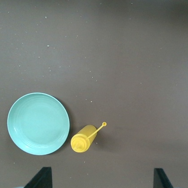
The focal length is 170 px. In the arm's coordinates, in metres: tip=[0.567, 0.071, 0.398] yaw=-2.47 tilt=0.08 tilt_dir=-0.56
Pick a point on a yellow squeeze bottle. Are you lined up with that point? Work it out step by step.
Yellow squeeze bottle: at (83, 140)
Going straight down, the gripper lands at: (114, 121)
Gap right in the image ≈ -0.070 m
Gap up in the image ≈ -0.025 m
Image right, in the arm's axes = (cos(yaw), sin(yaw)) = (cos(-2.47), sin(-2.47)) = (-0.783, -0.622)
Image up, in the arm's axes = (-sin(yaw), cos(yaw)) = (0.622, -0.783)
Move = gap right × image right + gap up × image up = -0.070 × (-0.783, -0.622) + (-0.025) × (0.622, -0.783) = (0.039, 0.063) m
New position = tip + move = (0.567, 0.071) + (0.039, 0.063) = (0.606, 0.134) m
Length of the move = √(0.039² + 0.063²) = 0.074 m
Lined up (within 0.02 m)? 0.074 ≥ 0.02, so no
